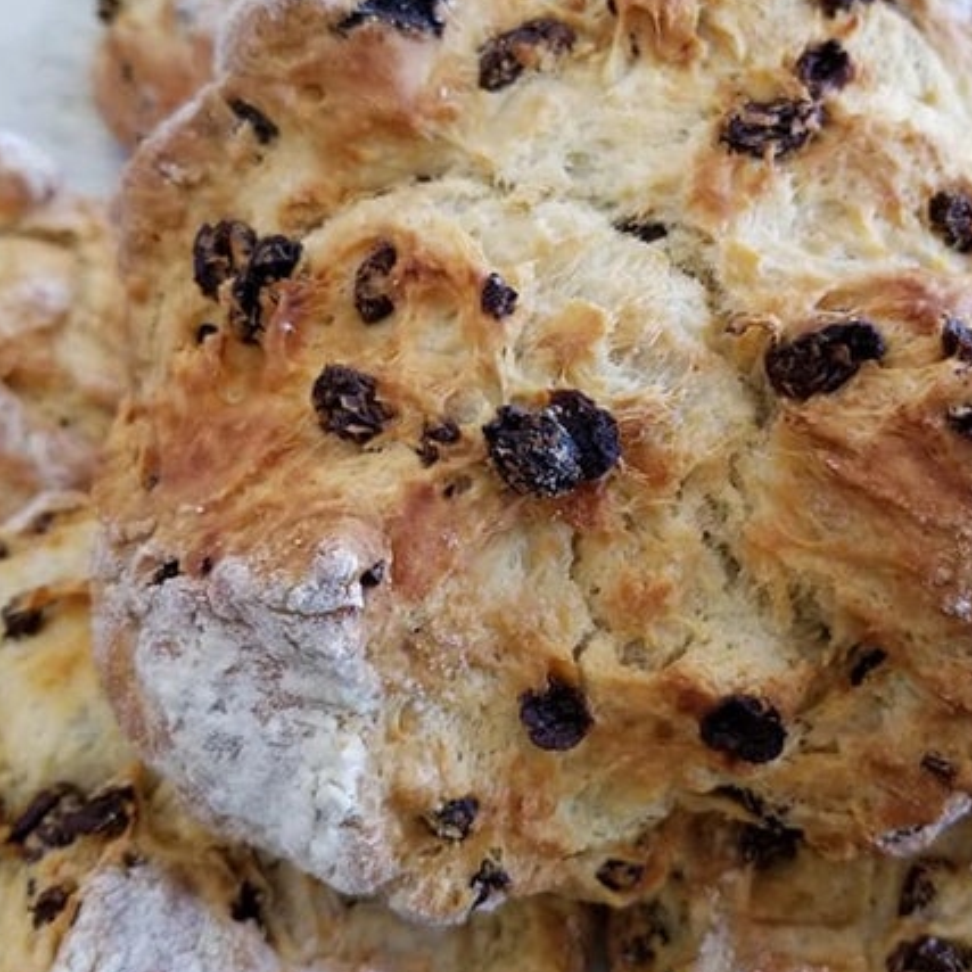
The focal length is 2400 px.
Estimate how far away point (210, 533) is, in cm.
30.4
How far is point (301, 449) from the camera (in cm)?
30.8
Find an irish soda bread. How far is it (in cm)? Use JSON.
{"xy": [608, 404], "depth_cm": 30.4}
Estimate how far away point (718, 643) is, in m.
0.30
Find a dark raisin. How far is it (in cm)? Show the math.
Location: (554, 445)
Edges: (490, 454), (618, 435)
Apparent span = √((618 − 490)² + (454 − 435)²) = 129 px
True span ≈ 1.6 cm
Distance = focal length × true span ÷ apparent span = 2400 × 1.6 ÷ 129 = 29.8 cm
